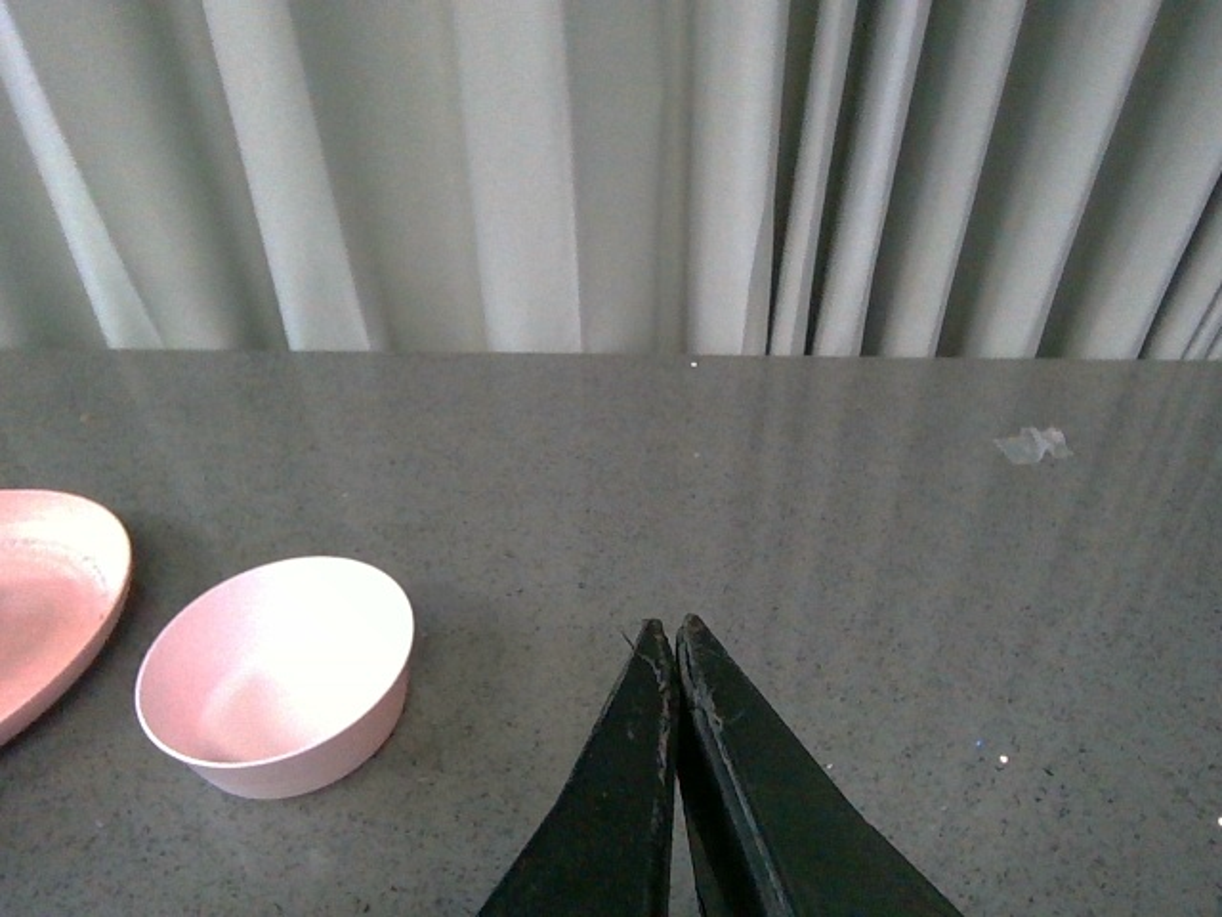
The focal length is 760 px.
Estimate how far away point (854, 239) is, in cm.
60.4
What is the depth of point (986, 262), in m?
0.632
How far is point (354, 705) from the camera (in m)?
0.363
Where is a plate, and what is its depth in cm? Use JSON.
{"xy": [65, 549], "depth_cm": 45.0}
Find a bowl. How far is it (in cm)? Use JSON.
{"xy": [273, 682], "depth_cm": 37.3}
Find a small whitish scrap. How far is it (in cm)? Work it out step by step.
Location: (1033, 444)
Opposite edges: (997, 446), (1066, 446)
Apparent size = 1066 - 997 = 69 px
Physical size ≈ 5.2 cm
Depth = focal length × physical size / apparent size = 760 × 5.2 / 69 = 57.3 cm
